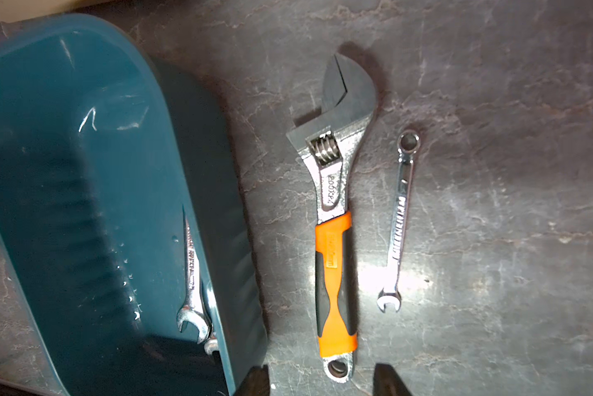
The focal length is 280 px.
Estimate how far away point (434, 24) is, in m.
0.145
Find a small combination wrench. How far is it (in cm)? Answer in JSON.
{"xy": [401, 221], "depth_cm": 17.4}
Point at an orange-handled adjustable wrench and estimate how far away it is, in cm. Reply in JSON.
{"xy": [333, 260], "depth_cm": 18.0}
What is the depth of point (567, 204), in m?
0.148
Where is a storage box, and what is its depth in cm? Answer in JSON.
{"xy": [53, 161], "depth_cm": 21.1}
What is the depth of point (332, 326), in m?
0.194
